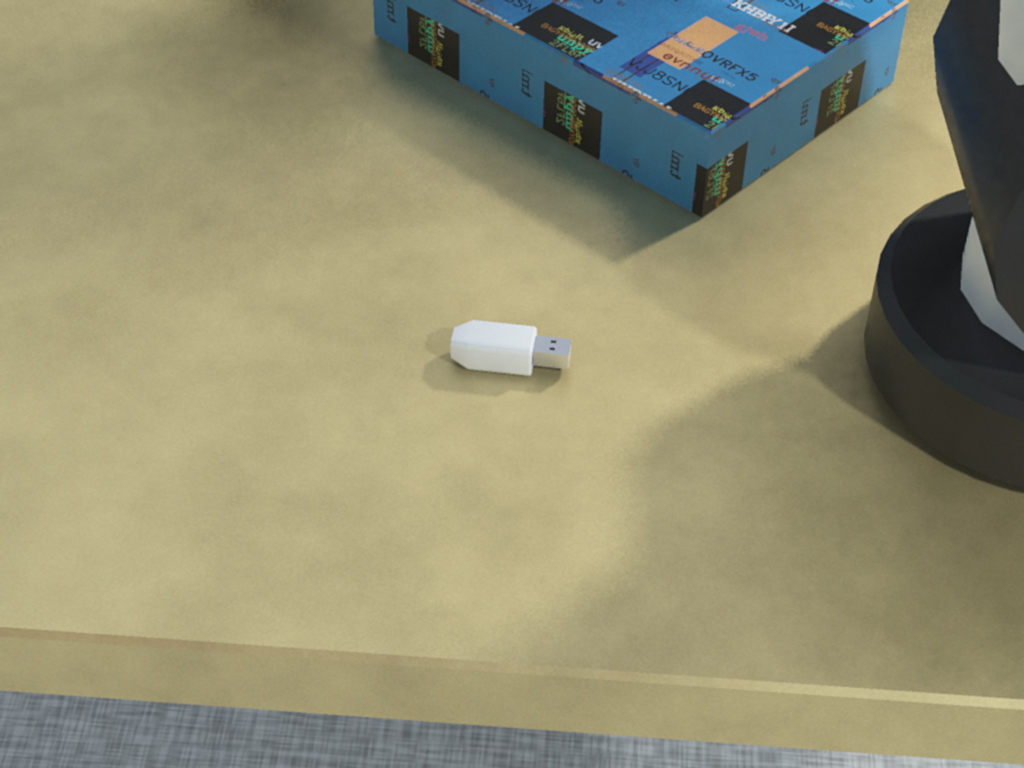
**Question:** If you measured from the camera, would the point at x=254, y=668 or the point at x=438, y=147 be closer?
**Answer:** the point at x=254, y=668

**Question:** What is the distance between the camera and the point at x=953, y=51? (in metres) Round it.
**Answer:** about 0.57 m

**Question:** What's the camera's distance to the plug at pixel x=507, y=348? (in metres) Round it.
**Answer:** about 0.60 m

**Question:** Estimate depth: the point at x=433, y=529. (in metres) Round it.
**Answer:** about 0.56 m

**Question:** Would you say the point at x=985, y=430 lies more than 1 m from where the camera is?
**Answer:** no

